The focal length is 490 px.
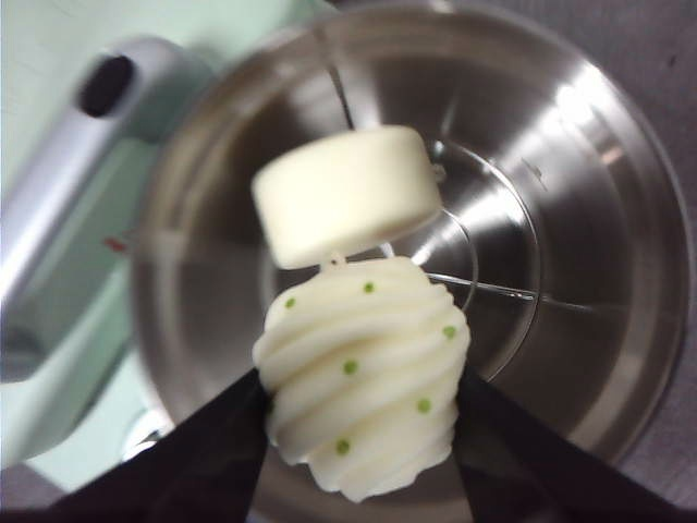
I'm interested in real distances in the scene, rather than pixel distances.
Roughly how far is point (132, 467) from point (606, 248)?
14.2 cm

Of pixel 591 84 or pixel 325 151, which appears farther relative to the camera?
pixel 325 151

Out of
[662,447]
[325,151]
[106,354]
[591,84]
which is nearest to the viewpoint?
[591,84]

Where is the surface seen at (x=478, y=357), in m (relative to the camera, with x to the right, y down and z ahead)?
(0.046, 0.037, 0.185)

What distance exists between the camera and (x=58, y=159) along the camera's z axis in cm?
16.1

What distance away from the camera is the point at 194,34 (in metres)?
0.199

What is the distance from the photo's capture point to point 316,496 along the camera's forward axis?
144 mm

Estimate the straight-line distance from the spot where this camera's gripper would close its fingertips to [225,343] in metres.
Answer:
0.062

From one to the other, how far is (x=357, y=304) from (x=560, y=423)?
3.35 inches

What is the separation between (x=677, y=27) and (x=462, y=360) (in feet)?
0.873

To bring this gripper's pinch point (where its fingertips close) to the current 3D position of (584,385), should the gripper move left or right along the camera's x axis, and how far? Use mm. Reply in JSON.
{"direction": "right", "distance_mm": 69}

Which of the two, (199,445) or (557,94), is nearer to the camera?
(199,445)

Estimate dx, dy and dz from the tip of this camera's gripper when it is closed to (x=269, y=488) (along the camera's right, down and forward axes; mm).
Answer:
(-26, 35, 16)

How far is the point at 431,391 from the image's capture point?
0.103 m

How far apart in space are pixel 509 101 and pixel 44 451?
0.240m

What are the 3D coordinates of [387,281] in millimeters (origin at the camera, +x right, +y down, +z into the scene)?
(7, 5, 112)

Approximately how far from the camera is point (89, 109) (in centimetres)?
16.1

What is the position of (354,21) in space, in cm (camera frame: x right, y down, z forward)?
(-0.1, -7.0, 14.4)

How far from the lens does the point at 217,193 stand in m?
0.161

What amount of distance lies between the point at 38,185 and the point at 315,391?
0.404 ft

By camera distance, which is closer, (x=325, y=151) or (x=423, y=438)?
(x=423, y=438)

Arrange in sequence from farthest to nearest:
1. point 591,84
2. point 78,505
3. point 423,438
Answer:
point 591,84
point 423,438
point 78,505

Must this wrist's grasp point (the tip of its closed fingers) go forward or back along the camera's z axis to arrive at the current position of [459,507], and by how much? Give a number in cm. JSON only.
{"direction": "forward", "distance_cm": 2.4}

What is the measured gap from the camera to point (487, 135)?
17.4 centimetres

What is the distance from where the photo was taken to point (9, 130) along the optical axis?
0.201m

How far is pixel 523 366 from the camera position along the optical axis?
0.585 ft

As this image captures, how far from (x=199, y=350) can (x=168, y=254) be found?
32mm
